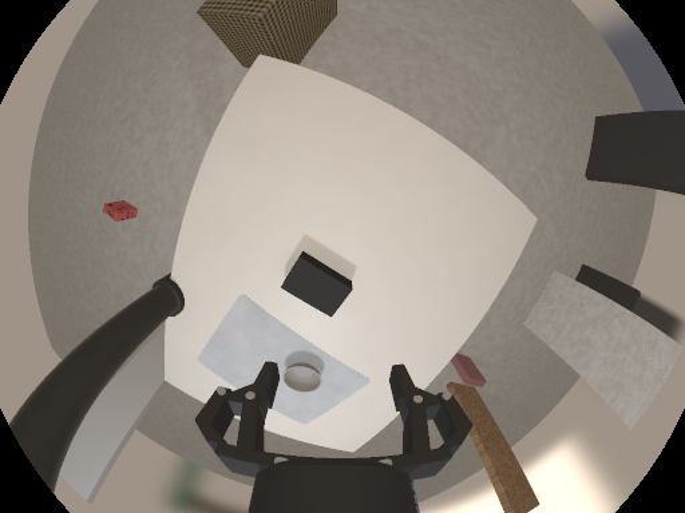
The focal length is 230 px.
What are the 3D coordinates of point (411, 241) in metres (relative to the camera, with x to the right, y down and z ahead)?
(0.123, -0.027, 0.402)

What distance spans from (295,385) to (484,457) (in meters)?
1.522

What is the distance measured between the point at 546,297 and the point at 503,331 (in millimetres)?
480

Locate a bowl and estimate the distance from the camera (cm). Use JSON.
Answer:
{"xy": [303, 377], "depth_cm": 48.1}

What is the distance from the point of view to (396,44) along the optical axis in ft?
3.160

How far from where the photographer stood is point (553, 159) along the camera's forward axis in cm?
114.7

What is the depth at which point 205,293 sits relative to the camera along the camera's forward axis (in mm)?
423

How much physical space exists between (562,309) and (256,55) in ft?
8.412

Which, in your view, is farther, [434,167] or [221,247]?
[221,247]

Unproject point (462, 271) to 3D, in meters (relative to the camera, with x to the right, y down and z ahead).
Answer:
(0.239, 0.031, 0.422)

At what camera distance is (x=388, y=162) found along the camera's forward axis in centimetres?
36.4

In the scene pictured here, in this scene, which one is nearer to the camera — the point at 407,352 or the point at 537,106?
the point at 407,352

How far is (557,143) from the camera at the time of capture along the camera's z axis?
1108 mm

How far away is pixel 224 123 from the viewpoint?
33.4 centimetres

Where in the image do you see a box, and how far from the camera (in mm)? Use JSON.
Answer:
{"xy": [317, 285], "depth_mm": 380}

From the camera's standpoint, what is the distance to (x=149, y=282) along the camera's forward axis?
1.347m

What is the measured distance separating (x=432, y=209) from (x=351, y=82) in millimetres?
1110

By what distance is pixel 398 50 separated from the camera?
97.5 cm

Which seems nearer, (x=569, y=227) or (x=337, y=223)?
(x=337, y=223)
